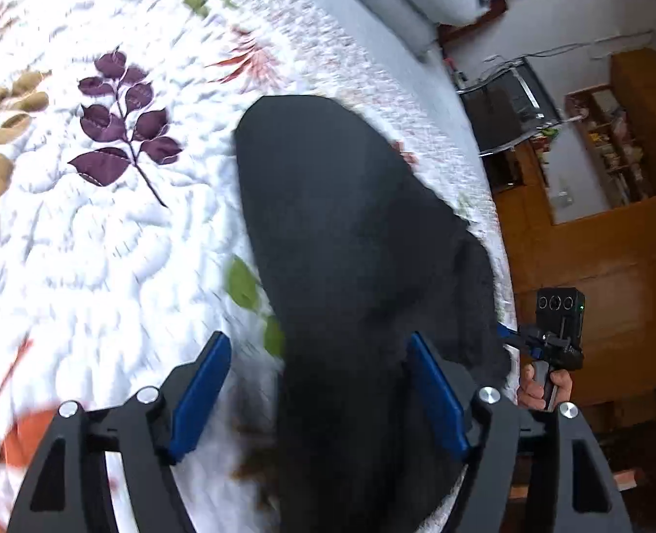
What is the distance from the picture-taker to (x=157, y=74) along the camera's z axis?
11.7cm

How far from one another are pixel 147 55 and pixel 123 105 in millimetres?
43

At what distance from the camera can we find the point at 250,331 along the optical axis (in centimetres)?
13.4

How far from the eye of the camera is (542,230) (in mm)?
1598

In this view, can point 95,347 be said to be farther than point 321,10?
No

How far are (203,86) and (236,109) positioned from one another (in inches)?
1.03

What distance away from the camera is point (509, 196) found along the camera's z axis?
1782 mm

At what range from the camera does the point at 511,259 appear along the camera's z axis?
1737 millimetres

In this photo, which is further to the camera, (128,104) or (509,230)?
(509,230)

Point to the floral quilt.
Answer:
(74,243)

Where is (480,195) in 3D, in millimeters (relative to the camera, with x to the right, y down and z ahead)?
(409, -187, 712)

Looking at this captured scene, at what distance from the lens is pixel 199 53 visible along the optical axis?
14.2 cm

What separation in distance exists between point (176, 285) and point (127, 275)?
22 millimetres

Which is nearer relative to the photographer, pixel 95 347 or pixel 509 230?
pixel 95 347

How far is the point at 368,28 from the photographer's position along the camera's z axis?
45.1 centimetres

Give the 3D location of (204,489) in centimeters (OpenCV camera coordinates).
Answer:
(-5.1, 9.4, 9.2)

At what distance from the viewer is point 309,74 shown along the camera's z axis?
0.808 feet

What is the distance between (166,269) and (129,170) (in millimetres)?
46
